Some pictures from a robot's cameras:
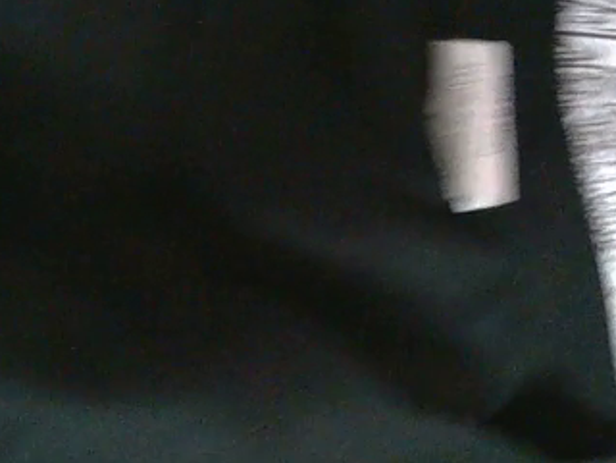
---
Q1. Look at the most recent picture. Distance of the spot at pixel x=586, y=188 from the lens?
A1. Estimated at 17.6 centimetres.

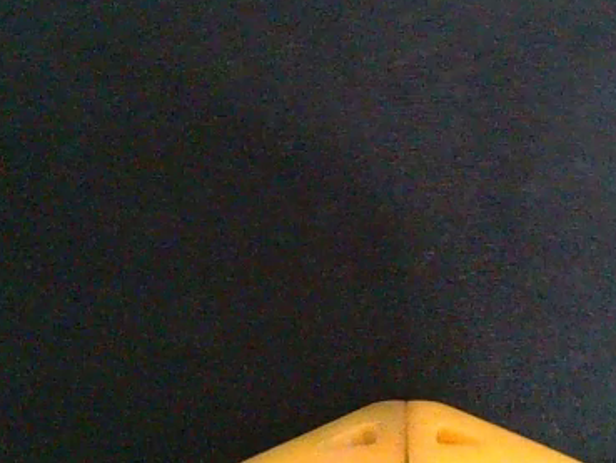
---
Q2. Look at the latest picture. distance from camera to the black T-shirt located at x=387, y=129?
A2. 9.3 centimetres, roughly.

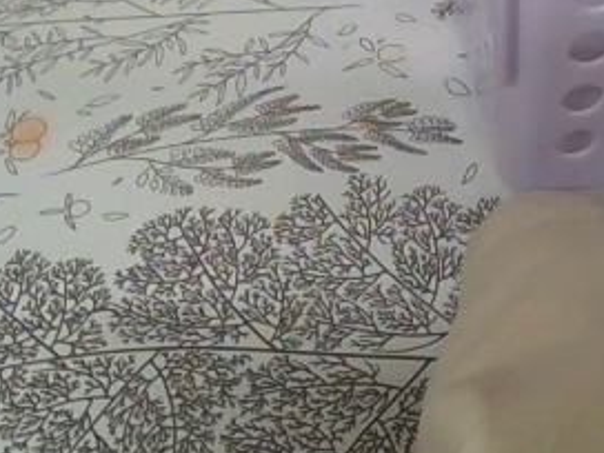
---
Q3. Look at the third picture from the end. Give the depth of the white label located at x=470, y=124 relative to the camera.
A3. About 16.9 centimetres from the camera.

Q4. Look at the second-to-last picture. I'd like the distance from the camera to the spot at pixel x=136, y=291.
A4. About 9.0 centimetres from the camera.

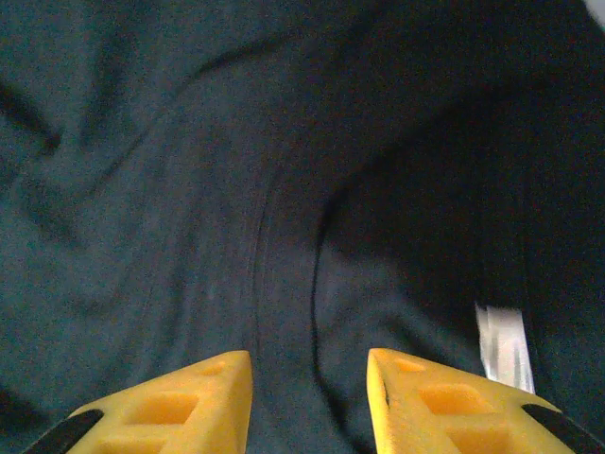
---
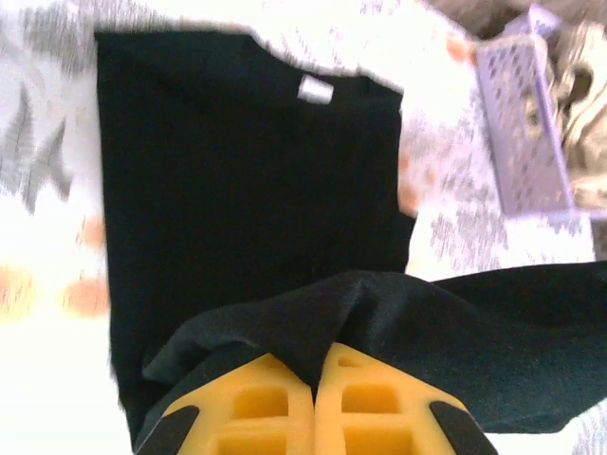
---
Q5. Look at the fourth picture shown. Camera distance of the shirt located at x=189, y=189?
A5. Roughly 14.1 centimetres from the viewpoint.

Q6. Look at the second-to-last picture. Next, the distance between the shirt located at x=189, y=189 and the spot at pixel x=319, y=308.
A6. About 6.6 centimetres.

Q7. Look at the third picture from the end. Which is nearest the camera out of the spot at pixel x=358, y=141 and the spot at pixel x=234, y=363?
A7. the spot at pixel x=234, y=363

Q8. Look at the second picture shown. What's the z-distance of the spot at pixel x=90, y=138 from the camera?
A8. It's about 8.7 centimetres away.

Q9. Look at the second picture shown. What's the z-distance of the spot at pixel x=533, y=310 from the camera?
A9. About 10.0 centimetres.

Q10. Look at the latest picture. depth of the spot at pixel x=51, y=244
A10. Depth: 21.1 centimetres.

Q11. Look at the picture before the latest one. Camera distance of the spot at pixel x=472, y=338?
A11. About 10.7 centimetres.

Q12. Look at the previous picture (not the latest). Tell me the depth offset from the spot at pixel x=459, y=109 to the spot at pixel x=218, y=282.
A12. 4.3 centimetres farther.

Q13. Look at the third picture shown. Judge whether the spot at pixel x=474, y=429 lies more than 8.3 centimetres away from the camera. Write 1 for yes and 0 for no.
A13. 1

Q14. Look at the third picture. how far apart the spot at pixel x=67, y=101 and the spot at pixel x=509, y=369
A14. I get 18.3 centimetres.

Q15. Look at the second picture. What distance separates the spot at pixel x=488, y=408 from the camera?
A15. The camera is 10.1 centimetres from the spot at pixel x=488, y=408.

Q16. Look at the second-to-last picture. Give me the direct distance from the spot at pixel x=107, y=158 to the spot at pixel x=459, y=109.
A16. That's roughly 13.9 centimetres.

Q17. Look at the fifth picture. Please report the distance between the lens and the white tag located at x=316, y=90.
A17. The depth is 33.8 centimetres.

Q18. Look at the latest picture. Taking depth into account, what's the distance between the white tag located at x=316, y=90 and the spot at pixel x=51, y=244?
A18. I'd say 24.2 centimetres.

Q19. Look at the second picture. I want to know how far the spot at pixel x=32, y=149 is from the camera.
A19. I'd say 8.6 centimetres.

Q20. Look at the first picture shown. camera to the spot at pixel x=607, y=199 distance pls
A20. Estimated at 17.7 centimetres.

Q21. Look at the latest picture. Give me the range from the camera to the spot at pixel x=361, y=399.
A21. 7.2 centimetres from the camera.

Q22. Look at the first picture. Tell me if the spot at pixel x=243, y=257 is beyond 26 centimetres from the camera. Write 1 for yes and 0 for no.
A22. 0

